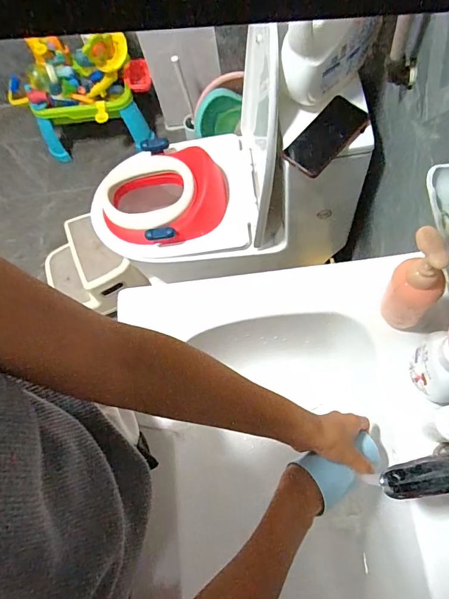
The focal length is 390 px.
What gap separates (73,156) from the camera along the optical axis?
1665 mm

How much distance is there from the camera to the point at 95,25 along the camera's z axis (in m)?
0.230

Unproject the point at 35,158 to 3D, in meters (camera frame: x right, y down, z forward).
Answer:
(-0.743, -0.550, 1.712)

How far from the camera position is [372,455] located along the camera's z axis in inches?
18.42

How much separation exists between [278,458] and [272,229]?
1.927ft

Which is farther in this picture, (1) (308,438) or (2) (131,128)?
(2) (131,128)

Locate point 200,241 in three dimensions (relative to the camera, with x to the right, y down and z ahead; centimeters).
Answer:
(-5.6, -14.5, 103.1)

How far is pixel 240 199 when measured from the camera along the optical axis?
1051mm

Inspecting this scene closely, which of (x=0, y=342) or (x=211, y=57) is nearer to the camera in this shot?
(x=0, y=342)

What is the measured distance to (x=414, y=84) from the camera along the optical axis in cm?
57.9

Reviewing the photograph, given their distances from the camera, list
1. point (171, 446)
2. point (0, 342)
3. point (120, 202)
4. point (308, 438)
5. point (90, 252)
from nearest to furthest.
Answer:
point (0, 342), point (308, 438), point (171, 446), point (120, 202), point (90, 252)

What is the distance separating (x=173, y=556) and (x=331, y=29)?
0.742 meters

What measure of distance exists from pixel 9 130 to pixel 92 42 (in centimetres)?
56.0

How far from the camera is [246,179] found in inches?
41.43

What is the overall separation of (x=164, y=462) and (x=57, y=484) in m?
0.211

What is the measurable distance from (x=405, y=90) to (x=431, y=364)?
1.416ft

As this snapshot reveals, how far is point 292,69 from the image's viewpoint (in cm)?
64.2

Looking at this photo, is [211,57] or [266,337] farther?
[211,57]

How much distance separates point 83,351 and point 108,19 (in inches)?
8.19

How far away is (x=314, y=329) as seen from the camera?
22.65 inches

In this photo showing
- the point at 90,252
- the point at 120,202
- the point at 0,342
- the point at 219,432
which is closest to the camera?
the point at 0,342

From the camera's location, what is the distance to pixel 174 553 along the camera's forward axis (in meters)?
0.455

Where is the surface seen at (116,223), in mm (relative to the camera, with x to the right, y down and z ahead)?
(-267, -186, 1044)
